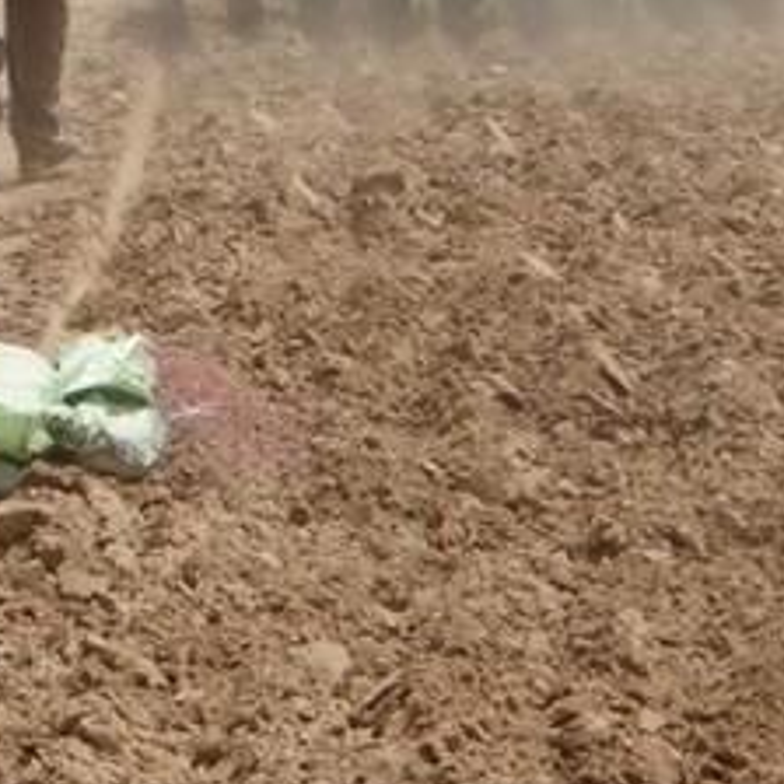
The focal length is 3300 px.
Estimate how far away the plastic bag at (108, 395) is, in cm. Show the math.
Edge pixels: (110, 329), (110, 475)
Real size ≈ 23.2 cm
Size in the image = 475 - 329 = 146 px
Depth = focal length × real size / size in the image = 3300 × 23.2 / 146 = 524.4 cm
